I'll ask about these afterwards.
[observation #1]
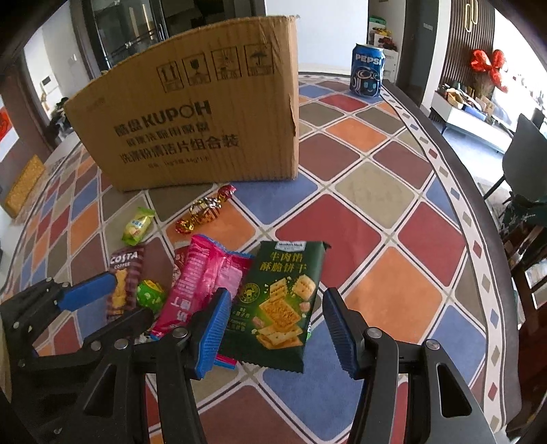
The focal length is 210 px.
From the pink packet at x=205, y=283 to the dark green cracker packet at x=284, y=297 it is 5.0 centimetres.
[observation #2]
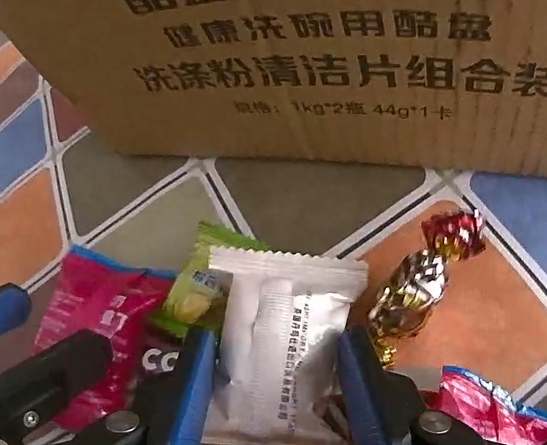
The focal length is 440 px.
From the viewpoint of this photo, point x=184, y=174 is 19.5 centimetres away.
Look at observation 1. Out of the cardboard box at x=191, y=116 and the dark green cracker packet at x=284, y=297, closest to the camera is the dark green cracker packet.
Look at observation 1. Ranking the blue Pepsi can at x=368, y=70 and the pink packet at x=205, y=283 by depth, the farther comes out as the blue Pepsi can.
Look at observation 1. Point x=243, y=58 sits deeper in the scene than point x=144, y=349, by 3.1 centimetres.
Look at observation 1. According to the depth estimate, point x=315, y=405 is 10.3 centimetres from the camera.
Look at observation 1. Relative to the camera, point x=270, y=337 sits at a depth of 10.1 centimetres.
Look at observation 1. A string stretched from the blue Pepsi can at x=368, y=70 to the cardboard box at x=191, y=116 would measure 33.1 centimetres.
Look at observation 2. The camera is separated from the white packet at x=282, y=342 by 10.9 centimetres.
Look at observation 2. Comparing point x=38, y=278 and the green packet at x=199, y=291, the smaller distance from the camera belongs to the green packet at x=199, y=291.
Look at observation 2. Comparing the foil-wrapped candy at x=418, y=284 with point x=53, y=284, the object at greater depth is point x=53, y=284.
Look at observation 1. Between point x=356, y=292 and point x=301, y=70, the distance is 56.5 centimetres.
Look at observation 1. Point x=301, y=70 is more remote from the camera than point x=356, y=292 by 29.3 centimetres.
